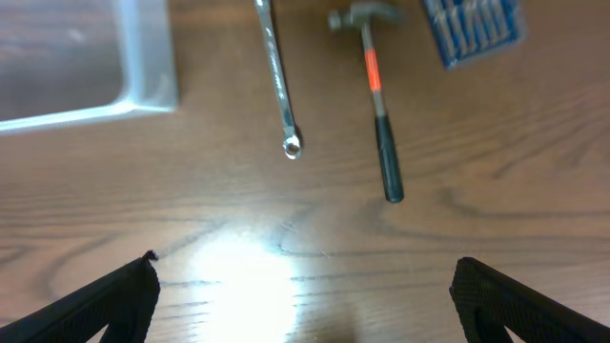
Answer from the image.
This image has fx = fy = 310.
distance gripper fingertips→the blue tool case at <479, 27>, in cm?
Approximately 29.2 centimeters
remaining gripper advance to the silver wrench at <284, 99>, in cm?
Approximately 21.8 centimeters
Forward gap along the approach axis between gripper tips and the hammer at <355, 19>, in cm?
Approximately 23.1 centimeters
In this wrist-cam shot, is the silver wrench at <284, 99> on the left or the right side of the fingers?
Left
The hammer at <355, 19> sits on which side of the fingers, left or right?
Right
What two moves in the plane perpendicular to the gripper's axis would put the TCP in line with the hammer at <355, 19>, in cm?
Right by 4.5 centimeters / up by 7.9 centimeters
